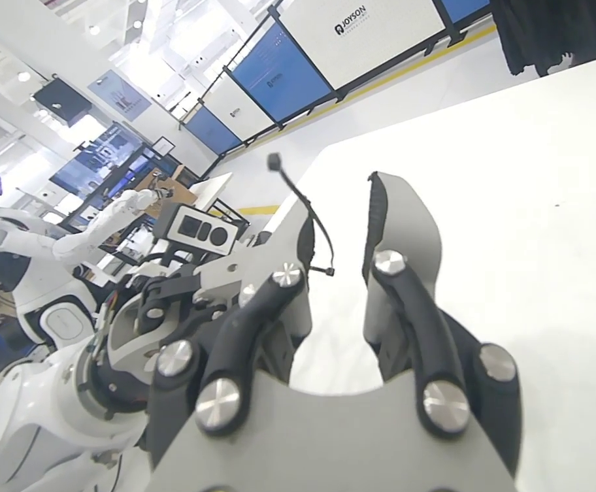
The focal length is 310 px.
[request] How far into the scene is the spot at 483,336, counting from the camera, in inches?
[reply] Estimated at 9.1 inches.
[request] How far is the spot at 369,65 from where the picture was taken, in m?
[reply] 2.418 metres from the camera.
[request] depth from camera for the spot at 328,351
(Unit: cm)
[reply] About 34.8 centimetres from the camera.
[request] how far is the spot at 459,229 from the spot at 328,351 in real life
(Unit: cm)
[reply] Just about 19.9 centimetres.
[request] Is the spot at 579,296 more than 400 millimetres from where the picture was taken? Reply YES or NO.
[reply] NO
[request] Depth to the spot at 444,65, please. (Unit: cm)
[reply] The depth is 178.6 centimetres.
